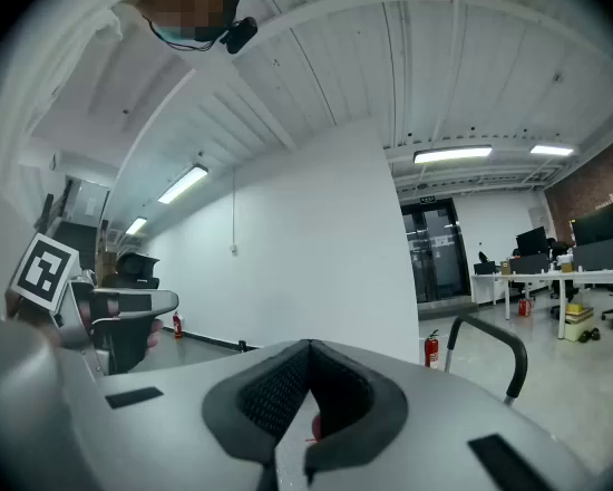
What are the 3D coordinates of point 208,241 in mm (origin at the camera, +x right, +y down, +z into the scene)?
(-1437, -71, 2315)

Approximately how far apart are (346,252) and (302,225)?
0.52 m

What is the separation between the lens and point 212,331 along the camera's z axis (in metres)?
2.08

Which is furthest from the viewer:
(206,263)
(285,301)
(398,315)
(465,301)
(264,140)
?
(465,301)

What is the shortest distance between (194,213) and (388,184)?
2.91 m

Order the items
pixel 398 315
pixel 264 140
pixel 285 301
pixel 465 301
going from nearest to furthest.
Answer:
pixel 398 315
pixel 285 301
pixel 264 140
pixel 465 301

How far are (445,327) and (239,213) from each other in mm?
3824

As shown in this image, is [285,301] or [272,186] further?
[272,186]

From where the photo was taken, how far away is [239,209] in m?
2.14

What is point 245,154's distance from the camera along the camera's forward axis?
2123 mm

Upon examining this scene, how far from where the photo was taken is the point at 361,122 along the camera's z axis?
163.1 cm

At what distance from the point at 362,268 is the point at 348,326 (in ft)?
1.77

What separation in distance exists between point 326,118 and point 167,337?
4.00 meters

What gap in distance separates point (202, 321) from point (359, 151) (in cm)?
306.1

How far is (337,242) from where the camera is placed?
154.1 centimetres

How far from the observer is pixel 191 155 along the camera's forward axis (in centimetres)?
190.1

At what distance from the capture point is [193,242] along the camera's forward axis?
98.14 inches

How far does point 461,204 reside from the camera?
302.4cm

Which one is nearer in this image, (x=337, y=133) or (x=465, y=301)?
(x=337, y=133)

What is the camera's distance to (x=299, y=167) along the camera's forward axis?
6.055ft

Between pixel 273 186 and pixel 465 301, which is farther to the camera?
pixel 465 301

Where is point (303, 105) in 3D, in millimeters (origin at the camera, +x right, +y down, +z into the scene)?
(-43, -1467, 1505)

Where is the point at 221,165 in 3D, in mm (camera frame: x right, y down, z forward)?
(-1253, -1180, 2247)
